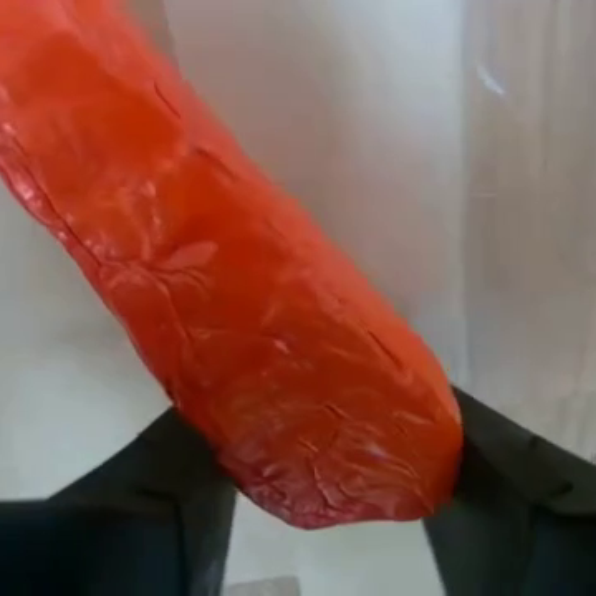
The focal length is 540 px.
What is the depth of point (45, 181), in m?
0.066
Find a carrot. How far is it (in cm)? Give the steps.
Position in the image: (297, 371)
Edge pixels: (98, 292), (254, 166)
Span in pixels = √((254 − 98)² + (292 − 166)²) = 201 px
Physical span ≈ 2.6 cm
Depth = focal length × physical span / span in pixels = 540 × 2.6 / 201 = 7.0 cm
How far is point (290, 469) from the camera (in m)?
0.076
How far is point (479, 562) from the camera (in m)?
0.070
